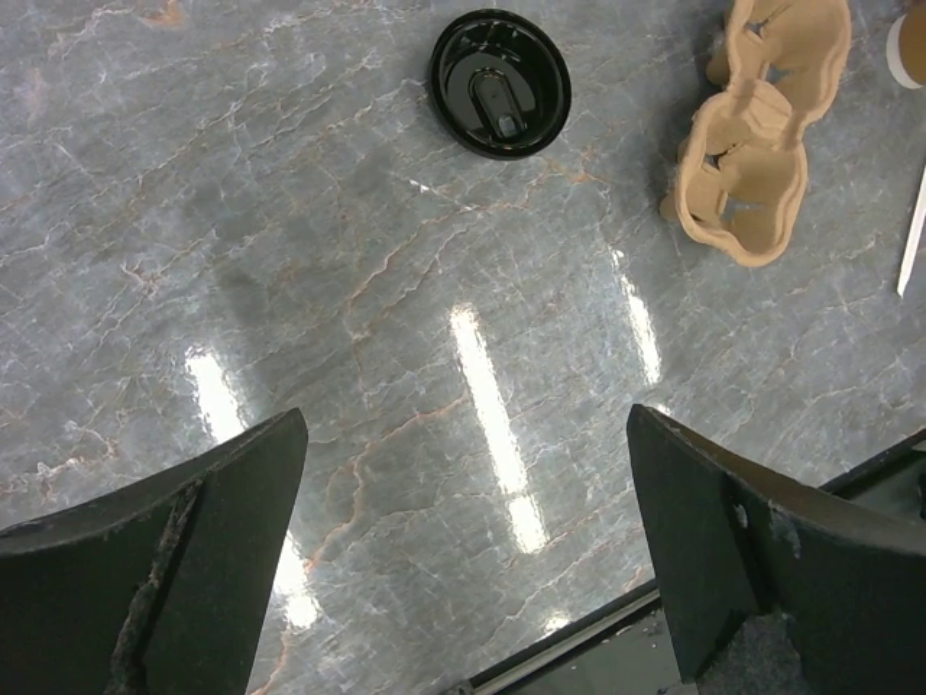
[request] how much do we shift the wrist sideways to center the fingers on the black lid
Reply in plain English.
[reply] Seen from the wrist camera, the black lid is offset from the fingertips by 2.0 centimeters right.
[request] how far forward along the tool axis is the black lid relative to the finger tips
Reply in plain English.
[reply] The fingertips would come level with the black lid after a forward move of 27.2 centimeters.
